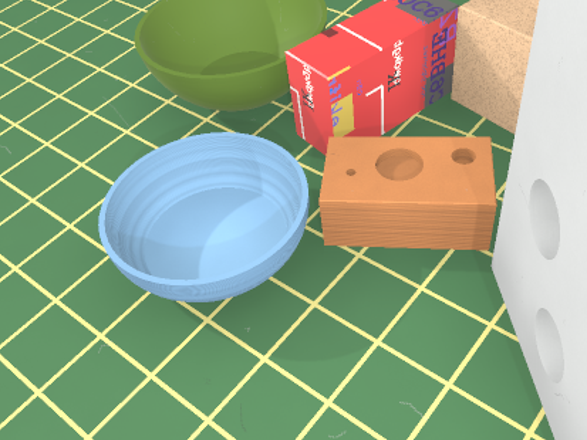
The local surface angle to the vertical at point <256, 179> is 36 deg.
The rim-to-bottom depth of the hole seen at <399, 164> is 0.5 cm.
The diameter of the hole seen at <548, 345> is 2.6 cm.
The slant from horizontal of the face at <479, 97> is 90 deg.
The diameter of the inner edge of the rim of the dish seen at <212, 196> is 8.9 cm.
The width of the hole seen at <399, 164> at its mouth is 2.2 cm.
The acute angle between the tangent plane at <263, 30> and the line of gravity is 41 deg.
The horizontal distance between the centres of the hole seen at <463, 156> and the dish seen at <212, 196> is 11.9 cm.
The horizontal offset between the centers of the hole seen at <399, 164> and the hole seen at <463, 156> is 2.9 cm.
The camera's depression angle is 47 deg.
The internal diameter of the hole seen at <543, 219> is 2.7 cm.
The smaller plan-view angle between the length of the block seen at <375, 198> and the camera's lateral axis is 8 deg.
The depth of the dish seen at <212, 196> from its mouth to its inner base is 2.6 cm.
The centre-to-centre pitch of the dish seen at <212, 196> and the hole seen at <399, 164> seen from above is 9.0 cm.
